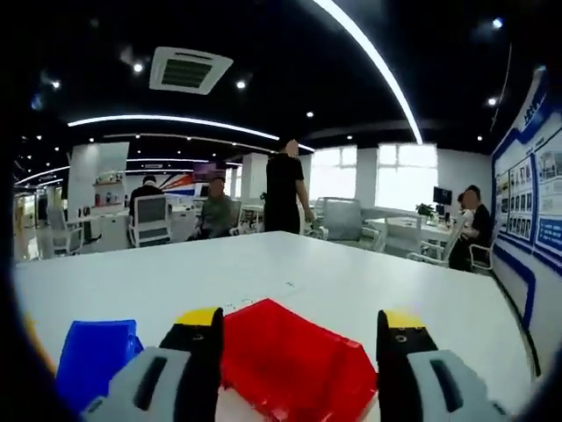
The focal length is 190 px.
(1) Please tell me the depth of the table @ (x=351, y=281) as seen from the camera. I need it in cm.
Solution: 47.5
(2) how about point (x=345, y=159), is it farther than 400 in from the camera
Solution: no
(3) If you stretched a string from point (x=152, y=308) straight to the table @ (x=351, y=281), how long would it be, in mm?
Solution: 487
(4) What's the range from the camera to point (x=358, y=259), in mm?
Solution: 663
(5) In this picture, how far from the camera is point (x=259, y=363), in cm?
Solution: 18.8
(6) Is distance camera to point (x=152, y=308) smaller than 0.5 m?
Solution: yes
